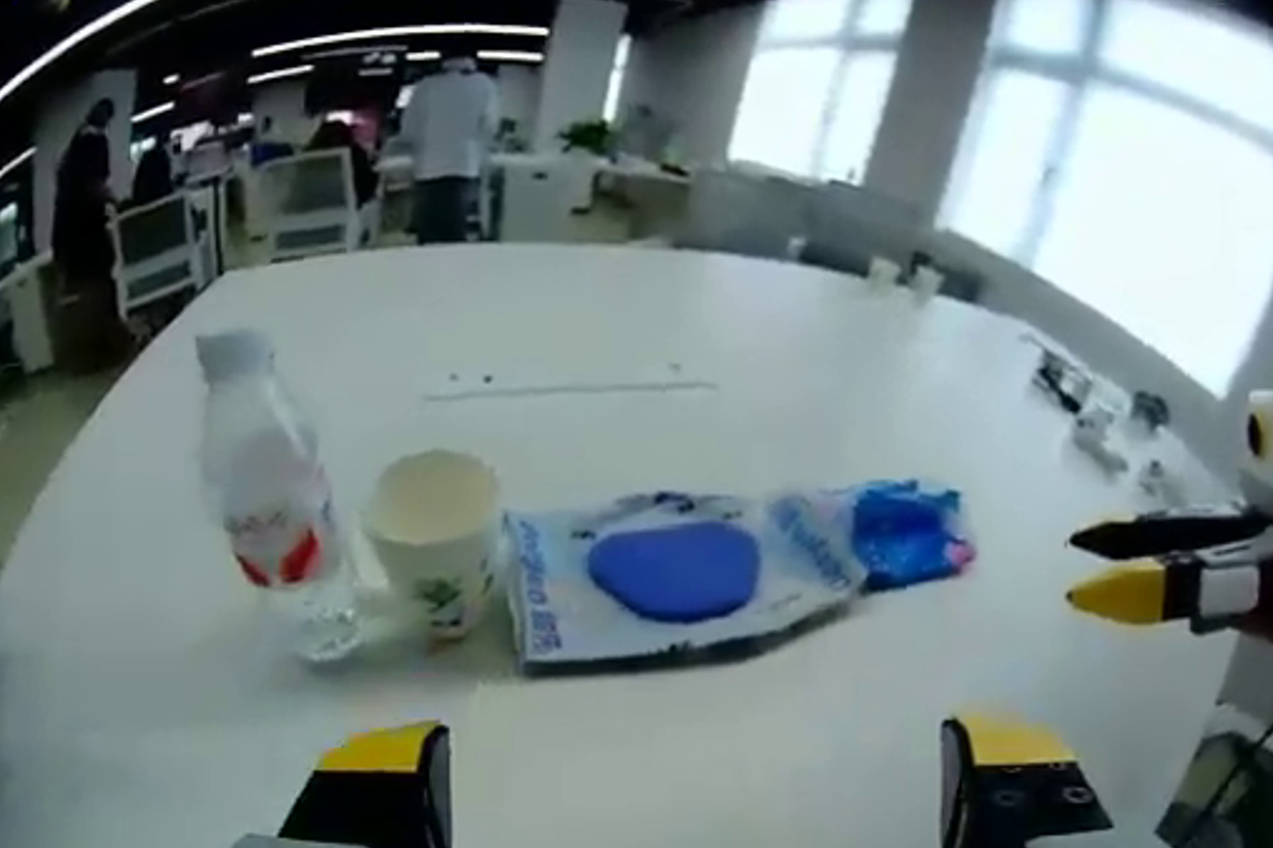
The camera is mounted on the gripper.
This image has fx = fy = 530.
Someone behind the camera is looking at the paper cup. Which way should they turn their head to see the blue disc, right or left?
Right
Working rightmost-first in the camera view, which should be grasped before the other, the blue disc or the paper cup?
The blue disc
